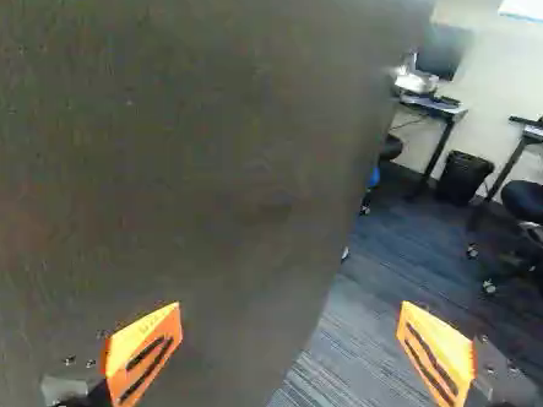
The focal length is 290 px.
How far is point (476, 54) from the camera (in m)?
2.335
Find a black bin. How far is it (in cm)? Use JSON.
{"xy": [463, 173], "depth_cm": 251.4}
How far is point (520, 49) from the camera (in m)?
2.155
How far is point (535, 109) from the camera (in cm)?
222.9
